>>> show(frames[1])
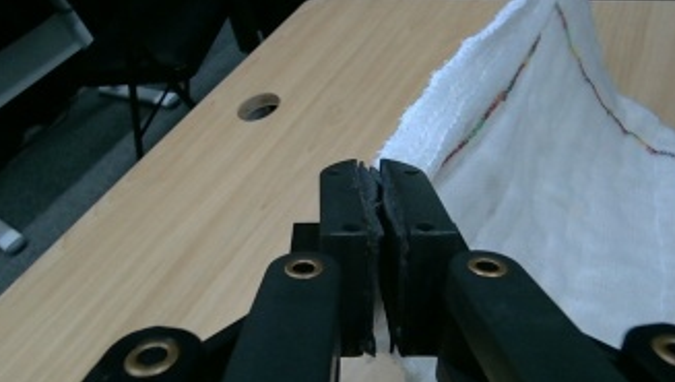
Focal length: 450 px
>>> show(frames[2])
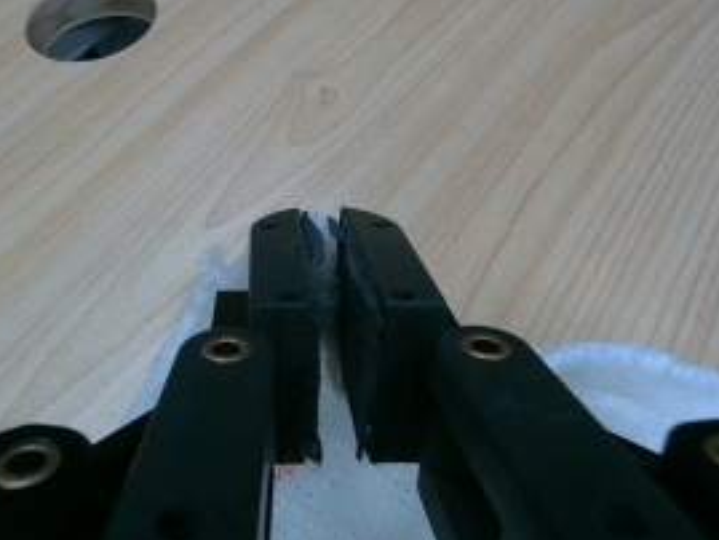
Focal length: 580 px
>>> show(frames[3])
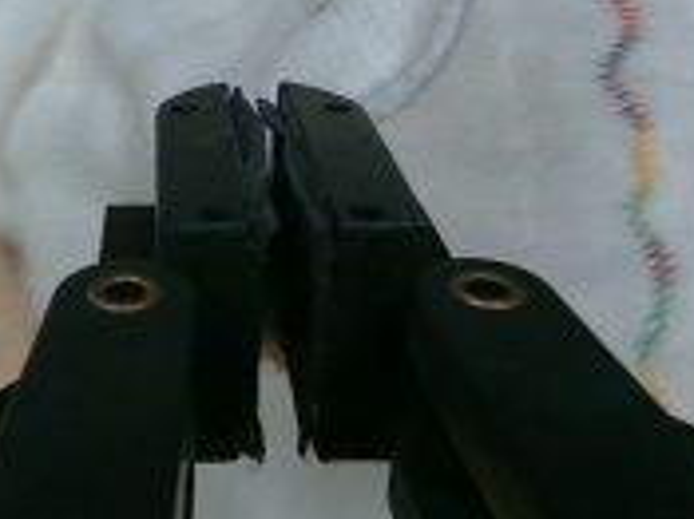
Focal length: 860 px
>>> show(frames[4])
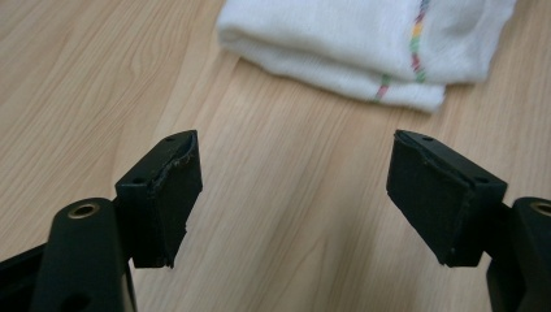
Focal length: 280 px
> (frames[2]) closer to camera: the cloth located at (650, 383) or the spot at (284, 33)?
cloth located at (650, 383)
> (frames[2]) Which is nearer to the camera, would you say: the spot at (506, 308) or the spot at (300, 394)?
spot at (300, 394)
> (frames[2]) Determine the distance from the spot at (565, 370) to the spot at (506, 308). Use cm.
2.2
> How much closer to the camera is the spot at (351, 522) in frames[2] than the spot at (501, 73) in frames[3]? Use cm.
5.6
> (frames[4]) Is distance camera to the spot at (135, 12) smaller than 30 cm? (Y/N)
Y
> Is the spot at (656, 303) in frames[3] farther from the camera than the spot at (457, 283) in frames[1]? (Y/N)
Y
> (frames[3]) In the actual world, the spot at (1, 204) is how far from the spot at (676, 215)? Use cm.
13.1
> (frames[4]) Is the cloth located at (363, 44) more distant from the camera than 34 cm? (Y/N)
N
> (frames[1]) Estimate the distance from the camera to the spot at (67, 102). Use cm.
214.3
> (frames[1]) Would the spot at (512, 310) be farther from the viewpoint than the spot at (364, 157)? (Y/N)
N
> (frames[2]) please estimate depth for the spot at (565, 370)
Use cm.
14.0
